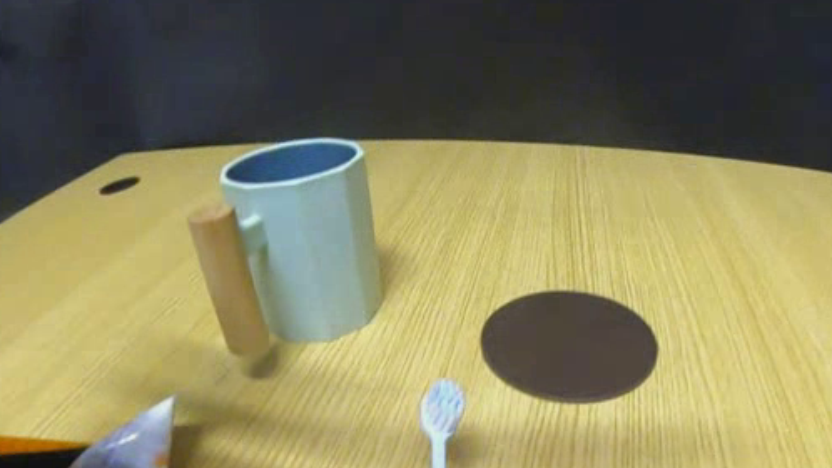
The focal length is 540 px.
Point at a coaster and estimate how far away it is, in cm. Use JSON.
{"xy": [570, 346], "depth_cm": 26.8}
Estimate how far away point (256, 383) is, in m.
0.266
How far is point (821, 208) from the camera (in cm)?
38.7
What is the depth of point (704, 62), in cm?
42.9
